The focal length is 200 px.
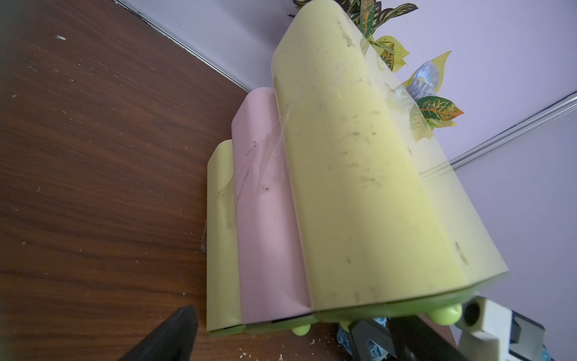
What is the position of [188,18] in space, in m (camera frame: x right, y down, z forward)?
(-0.191, -0.316, 0.384)

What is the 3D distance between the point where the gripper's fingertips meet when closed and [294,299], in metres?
0.03

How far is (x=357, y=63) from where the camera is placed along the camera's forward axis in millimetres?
131

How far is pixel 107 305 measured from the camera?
0.566 feet

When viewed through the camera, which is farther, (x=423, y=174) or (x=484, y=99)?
(x=484, y=99)

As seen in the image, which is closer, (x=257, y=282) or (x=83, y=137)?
(x=257, y=282)

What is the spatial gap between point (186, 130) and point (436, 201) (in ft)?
1.05

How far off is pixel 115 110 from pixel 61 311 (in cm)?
21.1

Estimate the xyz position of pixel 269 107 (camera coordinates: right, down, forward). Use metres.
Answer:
(-0.019, -0.081, 0.198)

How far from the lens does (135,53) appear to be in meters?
0.31

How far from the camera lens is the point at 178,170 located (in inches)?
10.62

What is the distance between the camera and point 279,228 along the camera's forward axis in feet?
0.47

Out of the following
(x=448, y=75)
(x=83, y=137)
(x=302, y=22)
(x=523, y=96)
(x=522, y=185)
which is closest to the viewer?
(x=302, y=22)

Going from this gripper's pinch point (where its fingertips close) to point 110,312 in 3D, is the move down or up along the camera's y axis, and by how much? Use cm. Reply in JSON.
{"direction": "down", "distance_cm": 4.1}

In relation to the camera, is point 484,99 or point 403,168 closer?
point 403,168

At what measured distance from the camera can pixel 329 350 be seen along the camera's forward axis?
11.34 inches

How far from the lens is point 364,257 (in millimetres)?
90

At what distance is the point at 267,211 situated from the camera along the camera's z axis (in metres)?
0.15

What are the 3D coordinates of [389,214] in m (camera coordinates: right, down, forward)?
(0.045, 0.008, 0.090)

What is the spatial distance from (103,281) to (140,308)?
0.127 feet

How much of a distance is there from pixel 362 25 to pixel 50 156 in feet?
1.21

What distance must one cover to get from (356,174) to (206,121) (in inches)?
12.34

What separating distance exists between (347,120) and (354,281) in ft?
0.26

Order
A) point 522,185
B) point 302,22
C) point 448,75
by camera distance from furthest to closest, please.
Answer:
point 522,185
point 448,75
point 302,22

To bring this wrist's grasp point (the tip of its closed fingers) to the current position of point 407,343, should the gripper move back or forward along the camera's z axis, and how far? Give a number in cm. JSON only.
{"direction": "back", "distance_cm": 2.2}

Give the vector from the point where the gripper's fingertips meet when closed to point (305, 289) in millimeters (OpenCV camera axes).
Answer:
(10, 2, 26)

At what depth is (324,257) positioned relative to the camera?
0.11m
